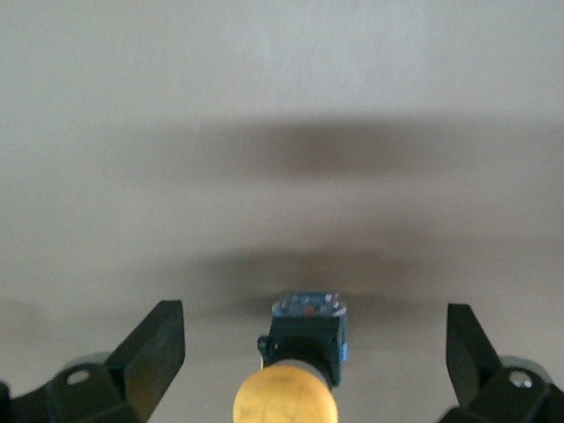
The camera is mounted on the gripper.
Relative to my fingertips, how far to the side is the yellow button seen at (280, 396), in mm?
Left: 13 millimeters
